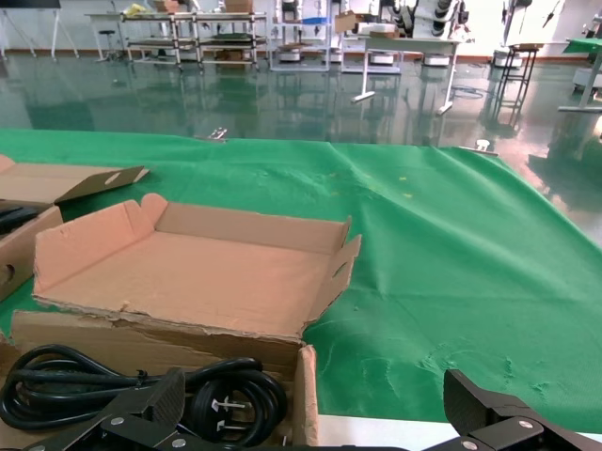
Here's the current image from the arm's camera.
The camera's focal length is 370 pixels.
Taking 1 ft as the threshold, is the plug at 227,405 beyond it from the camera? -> nope
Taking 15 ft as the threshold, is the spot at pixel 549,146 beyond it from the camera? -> nope
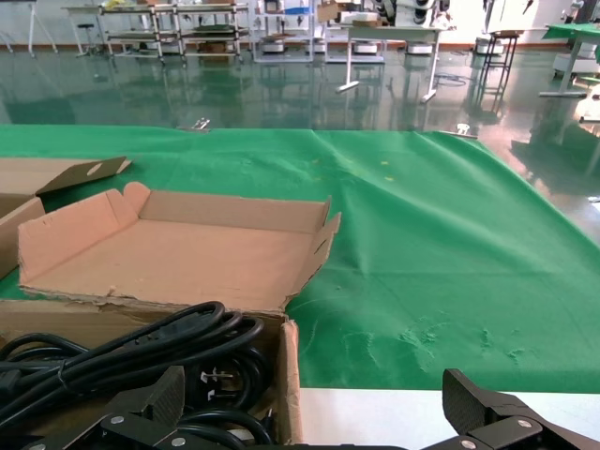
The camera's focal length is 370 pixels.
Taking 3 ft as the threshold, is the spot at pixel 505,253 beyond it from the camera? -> nope
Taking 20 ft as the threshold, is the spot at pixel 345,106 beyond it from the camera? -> nope
